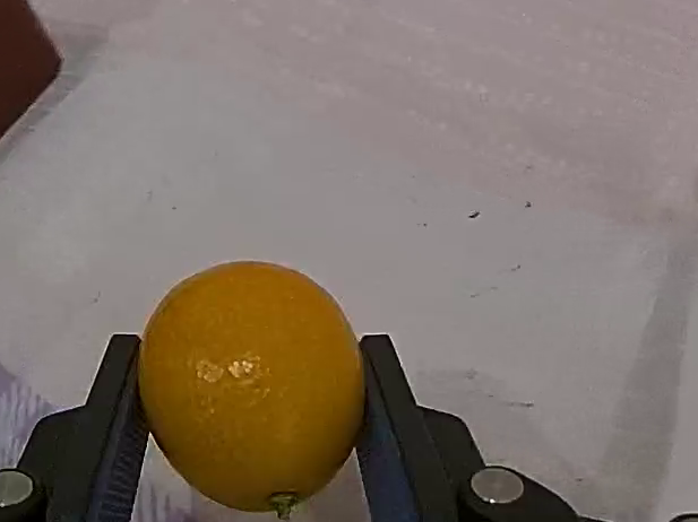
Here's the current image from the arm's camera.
breadth of the orange located at (250, 356) - 0.035 m
the orange located at (250, 356) depth estimate - 0.098 m
